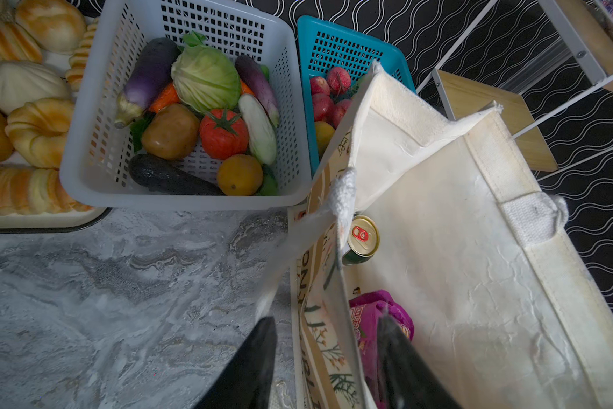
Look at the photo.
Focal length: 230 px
Q1. Does nudging the tote on its right side, as the camera sees it, move it farther or closer, relative to the cabbage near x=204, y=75?
A1. closer

Q2. If a printed copy of the photo were rotated by 180 degrees once, where would the cabbage be, right or left?
A2. right

Q3. Consider two claims. First: the cabbage is farther from the lens than the tote. Second: the tote is farther from the lens than the cabbage. Which one is wrong, the first claim or the second claim?
A3. the second claim

Q4. Advising a photographer using on-camera flash on two matching objects: which risks being overexposed, the tote or the cabbage?
A4. the tote

Q5. I want to add a text label beside the tote on its side facing the gripper. Should it go to the right or left of the tote?
A5. left

Q6. After turning the picture upside down, would the tote end up nearer the top edge than the cabbage?
A6. yes

